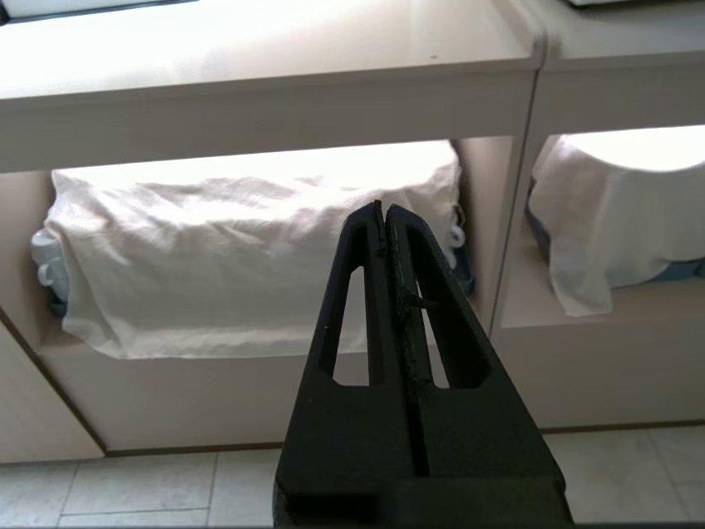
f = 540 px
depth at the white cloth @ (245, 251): 91.9 cm
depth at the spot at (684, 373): 106.7 cm
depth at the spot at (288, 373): 101.4 cm
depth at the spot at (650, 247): 93.0 cm
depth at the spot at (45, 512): 115.5 cm
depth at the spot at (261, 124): 64.2 cm
